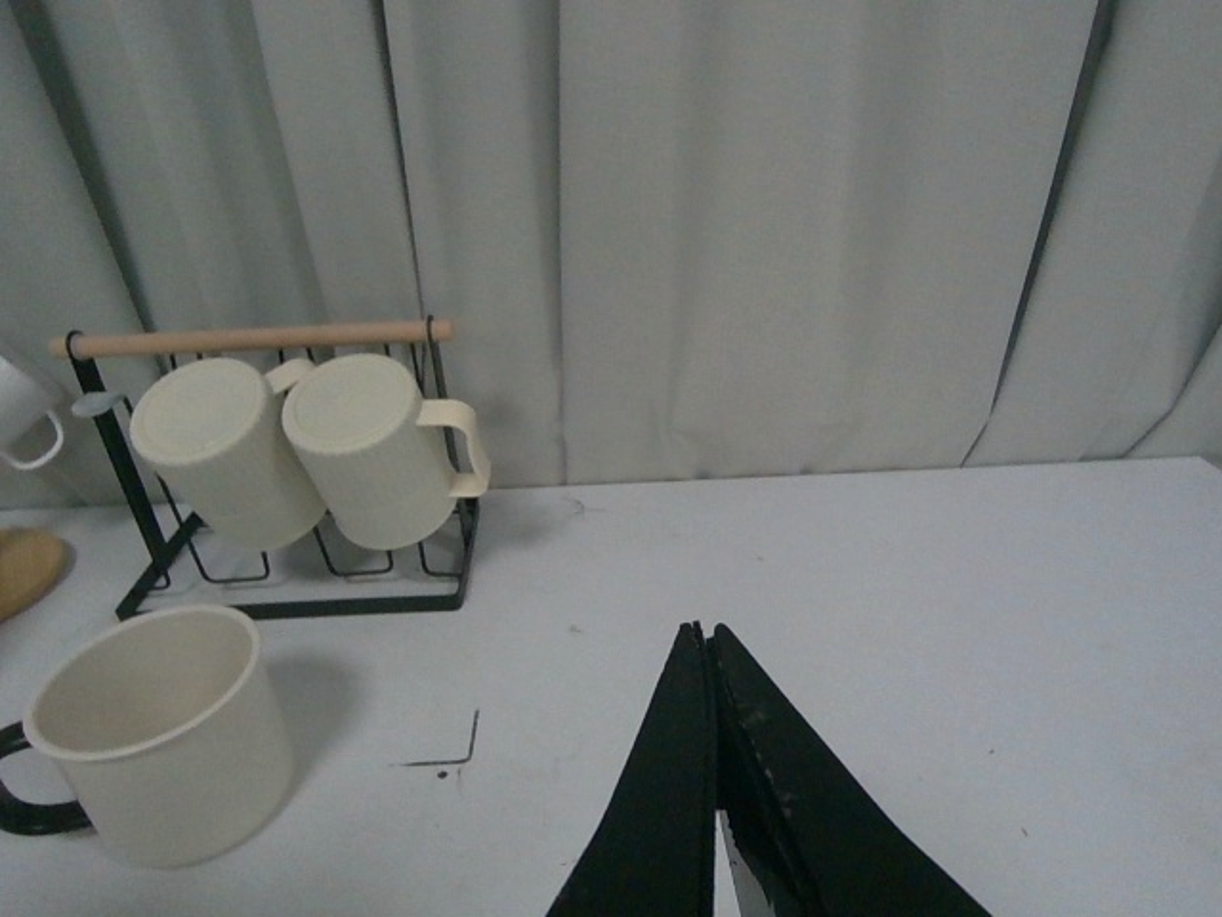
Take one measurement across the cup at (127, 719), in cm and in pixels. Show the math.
Real span ≈ 11.1 cm
Opposite edges: (104, 635), (167, 865)
Apparent span = √((167 − 104)² + (865 − 635)²) = 238 px
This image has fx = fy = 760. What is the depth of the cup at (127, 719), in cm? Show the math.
Depth = focal length × real span ÷ apparent span = 760 × 11.1 ÷ 238 = 35.4 cm
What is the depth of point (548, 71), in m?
0.453
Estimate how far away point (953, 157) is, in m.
0.484
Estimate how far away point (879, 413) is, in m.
0.604
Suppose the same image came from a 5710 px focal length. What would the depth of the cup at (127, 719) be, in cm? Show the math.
Depth = focal length × real span ÷ apparent span = 5710 × 11.1 ÷ 238 = 266.3 cm
